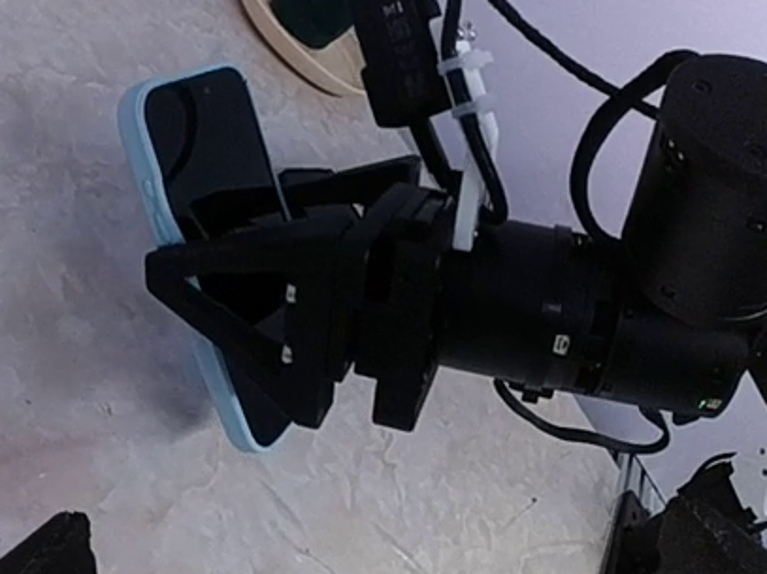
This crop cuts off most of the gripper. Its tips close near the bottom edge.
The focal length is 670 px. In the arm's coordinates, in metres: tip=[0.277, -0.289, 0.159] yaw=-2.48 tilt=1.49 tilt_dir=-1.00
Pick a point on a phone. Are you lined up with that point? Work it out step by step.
Phone: pixel (189, 128)
Spot straight below the gripper: below the picture
Error right in the picture: about -0.042 m
Error up in the picture: about 0.166 m
Picture right, in the arm's axes = (cos(yaw), sin(yaw)) = (cos(-2.48), sin(-2.48)) = (-0.789, -0.614)
Picture up, in the arm's axes = (-sin(yaw), cos(yaw)) = (0.614, -0.789)
Move = error right * picture right + error up * picture up = -0.042 * (-0.789, -0.614) + 0.166 * (0.614, -0.789) = (0.135, -0.105) m
Goal = tip + move = (0.277, -0.289) + (0.135, -0.105) = (0.412, -0.394) m
Length of the move = sqrt(0.135^2 + (-0.105)^2) = 0.171 m
Lined up (within 0.02 m)? 0.171 >= 0.02, so no
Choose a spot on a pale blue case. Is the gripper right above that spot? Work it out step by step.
Pale blue case: pixel (134, 136)
Spot straight below the gripper: below the picture
Error right in the picture: about -0.057 m
Error up in the picture: about 0.147 m
Picture right, in the arm's axes = (cos(yaw), sin(yaw)) = (cos(-2.48), sin(-2.48)) = (-0.789, -0.614)
Picture up, in the arm's axes = (-sin(yaw), cos(yaw)) = (0.614, -0.789)
Move = error right * picture right + error up * picture up = -0.057 * (-0.789, -0.614) + 0.147 * (0.614, -0.789) = (0.135, -0.081) m
Goal = tip + move = (0.277, -0.289) + (0.135, -0.081) = (0.412, -0.370) m
Length of the move = sqrt(0.135^2 + (-0.081)^2) = 0.157 m
Lined up (within 0.02 m)? 0.157 >= 0.02, so no
